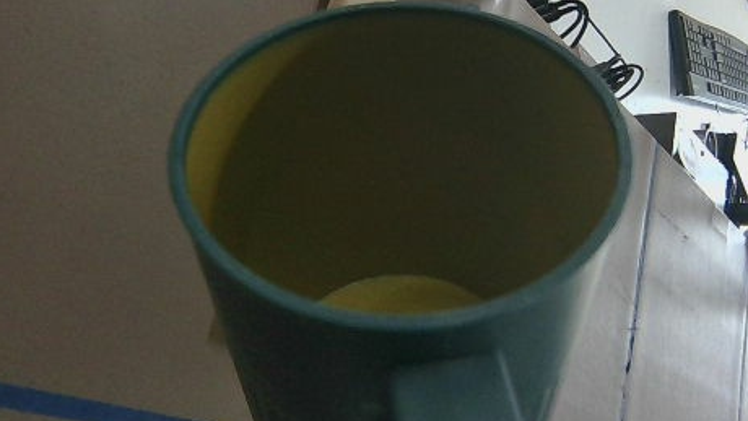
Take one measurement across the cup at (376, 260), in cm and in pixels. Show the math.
Actual size ~ 5.9 cm
Edges: (200, 260), (591, 260)
Size in the image = 591 - 200 = 391 px
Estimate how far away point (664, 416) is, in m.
0.885
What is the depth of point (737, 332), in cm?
111.0
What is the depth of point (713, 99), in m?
1.312
